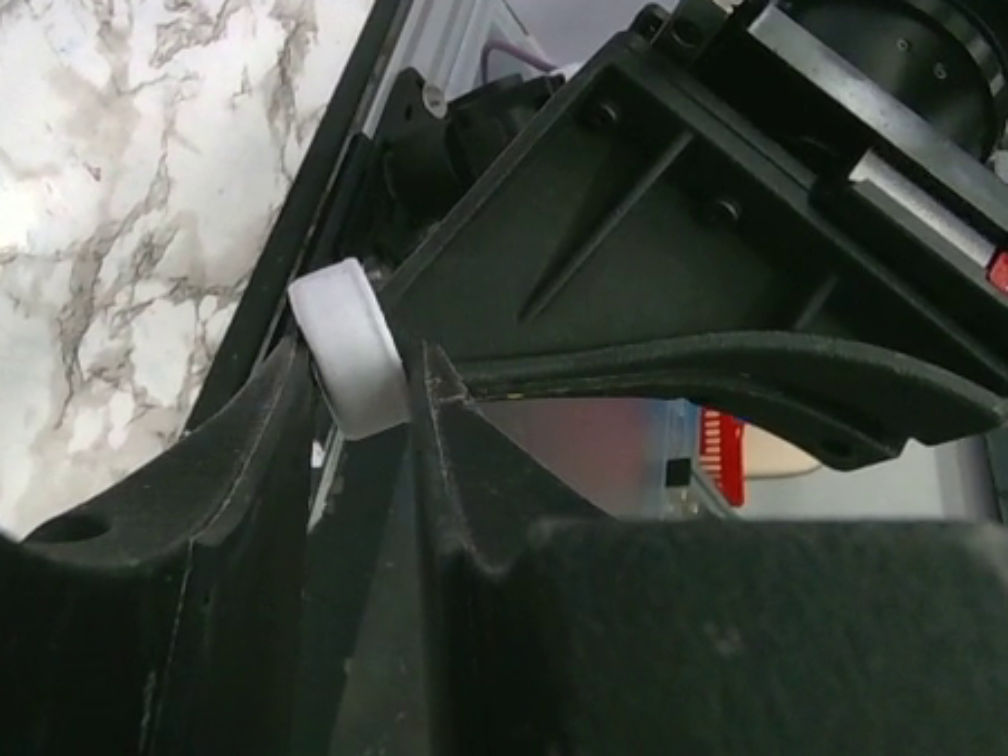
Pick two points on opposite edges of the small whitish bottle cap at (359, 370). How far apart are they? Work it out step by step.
True size ≈ 3.0 cm
Endpoints: (320, 269), (382, 429)
Size in the image = √((382 − 320)² + (429 − 269)²) = 172 px
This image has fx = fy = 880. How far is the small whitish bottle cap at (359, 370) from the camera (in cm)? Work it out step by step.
Distance from the camera = focal length × true size ÷ size in the image = 880 × 3.0 ÷ 172 = 15.3 cm
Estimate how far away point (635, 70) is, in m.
0.167
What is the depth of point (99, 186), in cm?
43.9
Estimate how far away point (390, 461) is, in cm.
56.0
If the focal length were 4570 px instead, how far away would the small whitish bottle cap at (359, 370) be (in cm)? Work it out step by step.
Distance from the camera = focal length × true size ÷ size in the image = 4570 × 3.0 ÷ 172 = 79.7 cm
